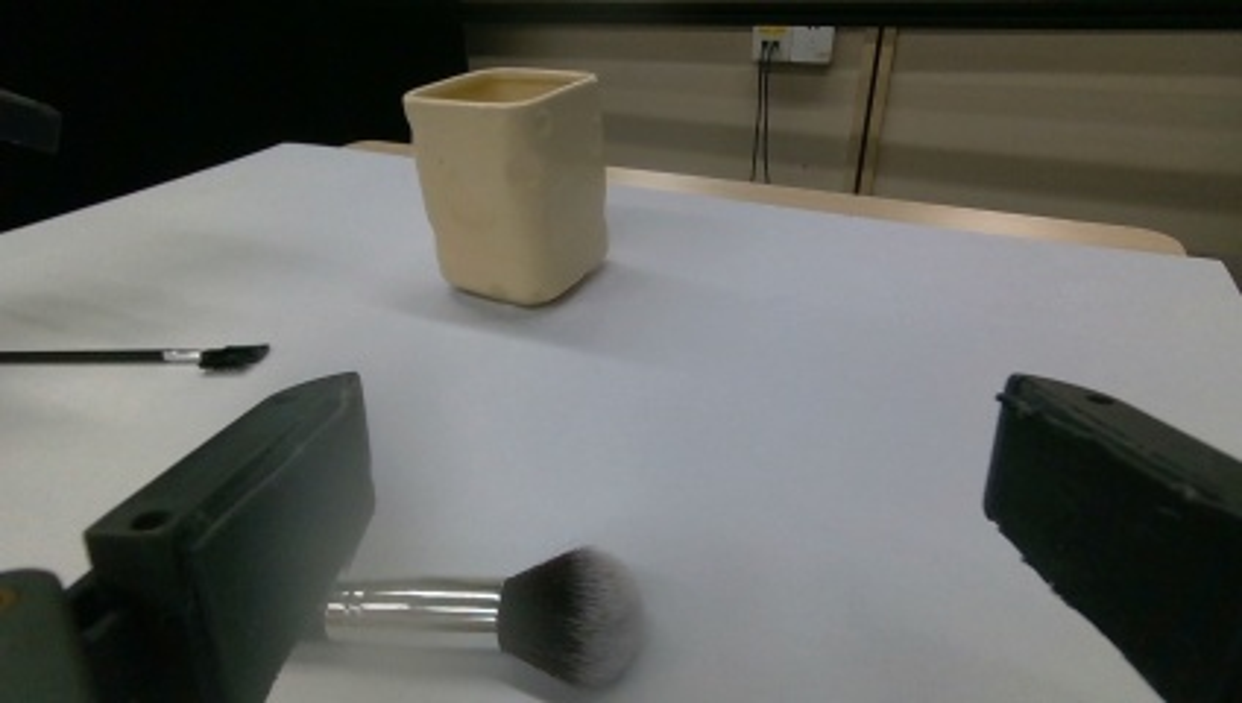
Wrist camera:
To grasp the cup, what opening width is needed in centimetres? 9.6 centimeters
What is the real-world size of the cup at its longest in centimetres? 13.6 centimeters
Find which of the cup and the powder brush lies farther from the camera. the cup
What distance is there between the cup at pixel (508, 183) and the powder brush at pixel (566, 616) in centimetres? 20.8 centimeters
